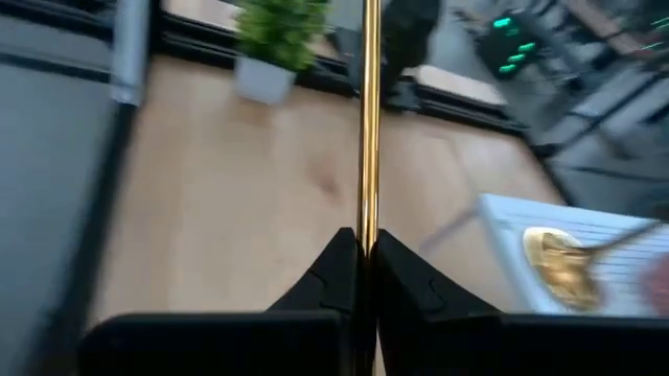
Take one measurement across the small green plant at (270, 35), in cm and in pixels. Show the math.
Real span ~ 9.2 cm
Edges: (239, 35), (313, 35)
Apparent span = 313 - 239 = 74 px
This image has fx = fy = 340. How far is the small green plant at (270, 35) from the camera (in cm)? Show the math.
Depth = focal length * real span / apparent span = 340 * 9.2 / 74 = 42.3 cm
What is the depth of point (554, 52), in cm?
318.5
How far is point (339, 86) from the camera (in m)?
0.543
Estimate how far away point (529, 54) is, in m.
3.320
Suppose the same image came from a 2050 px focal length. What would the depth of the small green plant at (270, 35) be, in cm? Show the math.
Depth = focal length * real span / apparent span = 2050 * 9.2 / 74 = 254.9 cm
